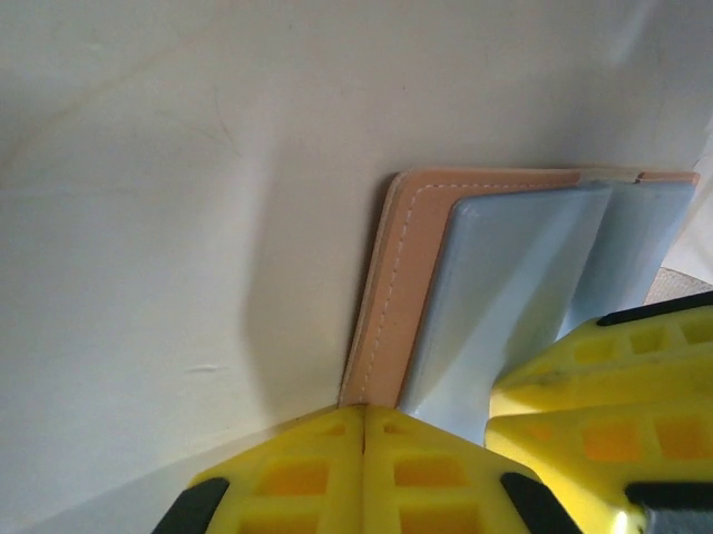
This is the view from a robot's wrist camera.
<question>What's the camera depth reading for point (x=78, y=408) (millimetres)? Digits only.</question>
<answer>56</answer>
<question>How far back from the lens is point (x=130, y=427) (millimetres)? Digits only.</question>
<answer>62</answer>
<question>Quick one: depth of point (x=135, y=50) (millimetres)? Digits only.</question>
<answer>44</answer>
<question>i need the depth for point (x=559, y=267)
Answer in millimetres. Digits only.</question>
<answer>111</answer>
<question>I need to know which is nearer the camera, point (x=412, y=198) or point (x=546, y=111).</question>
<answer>point (x=412, y=198)</answer>
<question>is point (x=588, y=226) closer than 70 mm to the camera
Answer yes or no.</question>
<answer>No.</answer>
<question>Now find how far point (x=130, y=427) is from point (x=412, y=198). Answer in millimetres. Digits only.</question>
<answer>55</answer>
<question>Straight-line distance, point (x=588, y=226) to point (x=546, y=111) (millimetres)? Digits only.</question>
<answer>35</answer>
